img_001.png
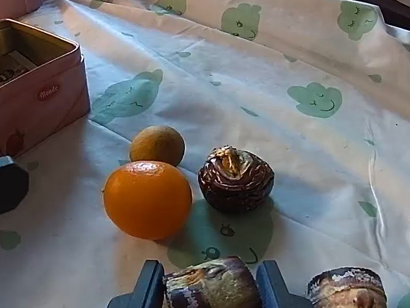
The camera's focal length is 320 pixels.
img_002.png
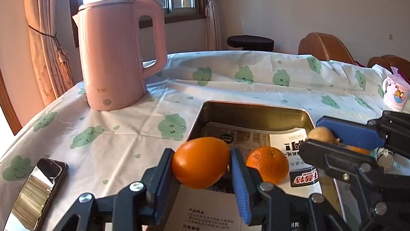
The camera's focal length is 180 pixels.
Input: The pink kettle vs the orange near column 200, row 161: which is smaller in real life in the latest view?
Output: The orange
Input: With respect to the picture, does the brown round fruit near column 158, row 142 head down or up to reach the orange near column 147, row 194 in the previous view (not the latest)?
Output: Down
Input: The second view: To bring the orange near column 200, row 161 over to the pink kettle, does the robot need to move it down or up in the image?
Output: Up
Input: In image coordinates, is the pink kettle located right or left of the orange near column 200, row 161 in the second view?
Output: Left
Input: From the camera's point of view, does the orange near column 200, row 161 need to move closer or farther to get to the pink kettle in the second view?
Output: Farther
